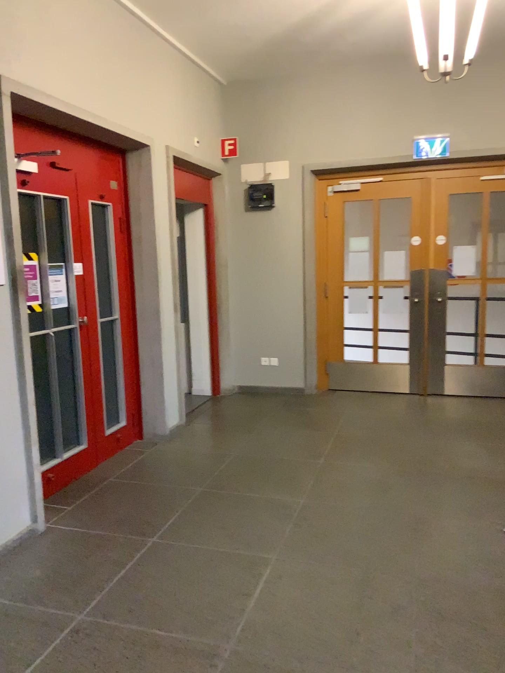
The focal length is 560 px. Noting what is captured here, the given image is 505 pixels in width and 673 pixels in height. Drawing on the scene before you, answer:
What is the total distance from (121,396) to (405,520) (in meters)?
2.52

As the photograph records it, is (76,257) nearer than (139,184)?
Yes

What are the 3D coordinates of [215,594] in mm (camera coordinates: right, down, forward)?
(-162, 1201, 2523)

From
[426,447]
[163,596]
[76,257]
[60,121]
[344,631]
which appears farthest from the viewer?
[426,447]

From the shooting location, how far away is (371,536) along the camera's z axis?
299cm

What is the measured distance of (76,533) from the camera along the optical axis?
10.2ft

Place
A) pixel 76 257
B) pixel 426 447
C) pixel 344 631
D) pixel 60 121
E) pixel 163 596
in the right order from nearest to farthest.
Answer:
pixel 344 631 < pixel 163 596 < pixel 60 121 < pixel 76 257 < pixel 426 447

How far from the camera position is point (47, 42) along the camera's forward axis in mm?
3160

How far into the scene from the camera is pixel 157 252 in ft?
14.7

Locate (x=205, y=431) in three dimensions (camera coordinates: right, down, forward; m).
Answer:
(-0.41, 0.90, 4.90)

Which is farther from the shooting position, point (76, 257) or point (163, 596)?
point (76, 257)

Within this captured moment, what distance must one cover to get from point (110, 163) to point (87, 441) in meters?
2.08

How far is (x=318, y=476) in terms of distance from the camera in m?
3.83

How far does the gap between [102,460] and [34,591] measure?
158cm

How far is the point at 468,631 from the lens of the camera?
223cm

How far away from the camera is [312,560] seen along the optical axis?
9.10 feet

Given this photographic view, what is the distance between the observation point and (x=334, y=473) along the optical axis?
12.7 ft

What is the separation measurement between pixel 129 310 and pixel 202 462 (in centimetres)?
138

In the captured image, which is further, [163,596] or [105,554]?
[105,554]

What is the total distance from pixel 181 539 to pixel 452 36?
3263 millimetres

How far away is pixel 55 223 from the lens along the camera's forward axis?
11.4 feet

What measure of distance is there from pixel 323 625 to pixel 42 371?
2.09 metres

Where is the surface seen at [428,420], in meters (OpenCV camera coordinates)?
(1.58, 0.82, 4.97)
